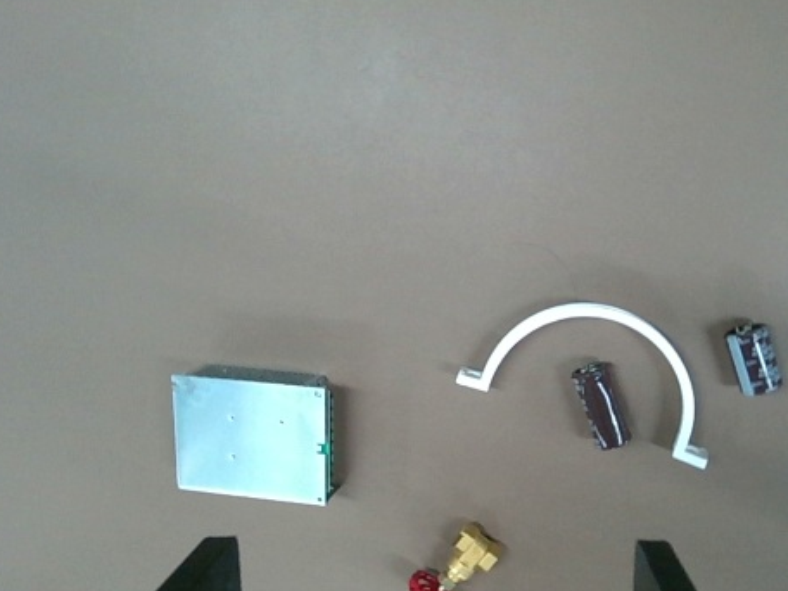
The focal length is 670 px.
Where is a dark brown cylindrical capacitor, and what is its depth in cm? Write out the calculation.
Position in the image: (609, 429)
Endpoints: (589, 365), (614, 448)
Span in the image = √((614 − 589)² + (448 − 365)²) = 87 px
True span ≈ 6.5 cm
Distance from the camera = focal length × true span ÷ span in the image = 670 × 6.5 ÷ 87 = 50.1 cm
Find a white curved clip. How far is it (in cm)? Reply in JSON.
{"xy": [470, 377], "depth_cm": 51.3}
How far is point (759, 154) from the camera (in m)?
0.48
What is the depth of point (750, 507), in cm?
52.4
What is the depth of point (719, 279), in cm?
49.6
